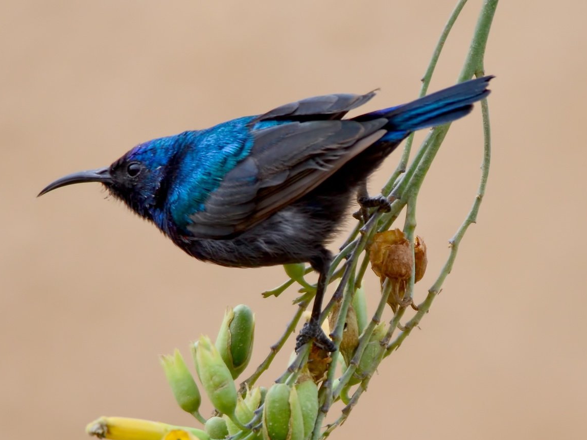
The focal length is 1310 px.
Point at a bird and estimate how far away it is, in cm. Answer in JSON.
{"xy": [274, 178], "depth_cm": 33.8}
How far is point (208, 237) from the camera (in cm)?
35.0
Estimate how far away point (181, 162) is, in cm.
36.8
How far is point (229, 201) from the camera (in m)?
0.34
